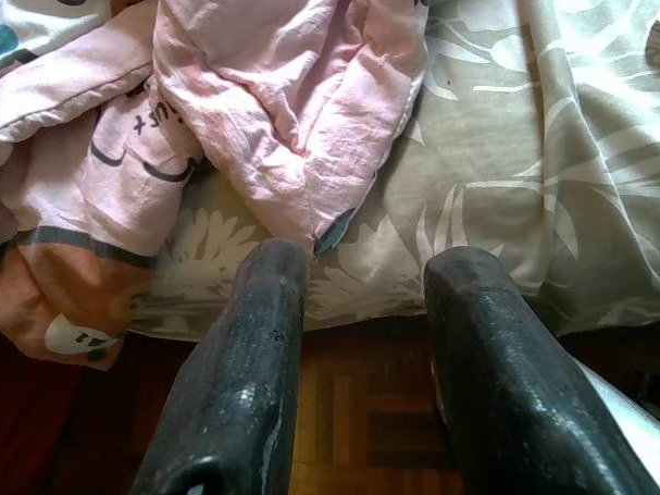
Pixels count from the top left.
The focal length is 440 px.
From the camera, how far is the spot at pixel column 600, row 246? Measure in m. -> Roughly 0.269m.
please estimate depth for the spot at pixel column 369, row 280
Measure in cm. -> Approximately 30.3cm.
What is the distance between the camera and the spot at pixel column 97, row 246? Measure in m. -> It's about 0.282m away.
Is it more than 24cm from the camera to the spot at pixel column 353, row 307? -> yes
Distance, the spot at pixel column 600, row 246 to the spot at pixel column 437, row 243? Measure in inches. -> approx 3.9in
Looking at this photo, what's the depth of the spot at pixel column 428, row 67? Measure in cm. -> I'd say 29.2cm.
